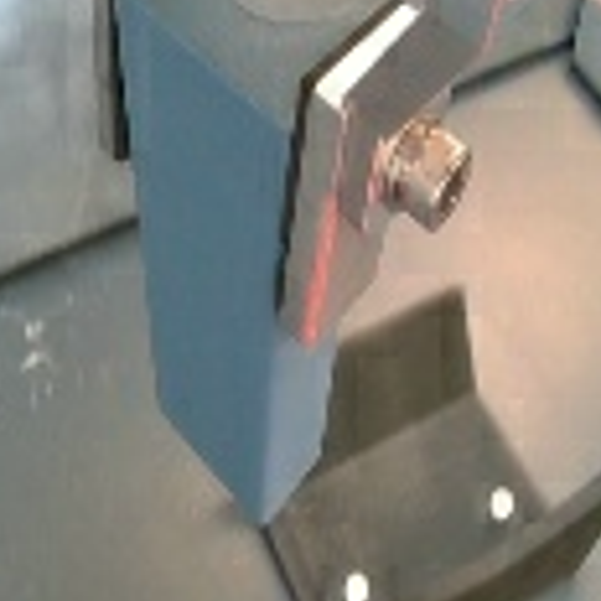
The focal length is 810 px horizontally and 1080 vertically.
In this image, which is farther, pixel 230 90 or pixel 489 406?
pixel 489 406

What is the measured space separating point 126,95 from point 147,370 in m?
0.26

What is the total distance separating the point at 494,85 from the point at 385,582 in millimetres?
277

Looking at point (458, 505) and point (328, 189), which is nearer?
point (328, 189)

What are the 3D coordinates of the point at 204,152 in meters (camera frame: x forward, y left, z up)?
(0.139, 0.017, 0.019)

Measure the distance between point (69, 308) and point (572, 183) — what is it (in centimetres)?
29.2

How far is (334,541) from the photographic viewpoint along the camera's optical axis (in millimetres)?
359

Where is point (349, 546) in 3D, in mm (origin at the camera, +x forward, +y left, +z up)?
(359, -21, -81)

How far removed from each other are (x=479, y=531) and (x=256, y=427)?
0.22 meters

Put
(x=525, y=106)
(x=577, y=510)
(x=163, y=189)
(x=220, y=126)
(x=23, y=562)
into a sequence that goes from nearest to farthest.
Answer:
1. (x=220, y=126)
2. (x=163, y=189)
3. (x=577, y=510)
4. (x=23, y=562)
5. (x=525, y=106)

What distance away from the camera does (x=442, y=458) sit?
0.39 metres

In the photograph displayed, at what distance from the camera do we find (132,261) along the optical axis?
435 mm

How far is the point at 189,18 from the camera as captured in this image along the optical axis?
0.433 feet

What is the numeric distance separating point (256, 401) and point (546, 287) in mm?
318

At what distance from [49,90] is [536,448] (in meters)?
0.28

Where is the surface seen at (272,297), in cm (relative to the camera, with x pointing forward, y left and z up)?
(14.6, 0.5, 0.0)

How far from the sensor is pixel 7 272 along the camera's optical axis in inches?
16.29

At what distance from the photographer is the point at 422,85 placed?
4.54 inches

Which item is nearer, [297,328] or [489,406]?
[297,328]

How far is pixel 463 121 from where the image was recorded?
0.52 metres

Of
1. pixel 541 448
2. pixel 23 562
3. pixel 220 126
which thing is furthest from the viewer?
pixel 541 448

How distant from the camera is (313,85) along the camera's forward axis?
0.12 meters

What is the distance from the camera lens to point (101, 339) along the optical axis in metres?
0.41
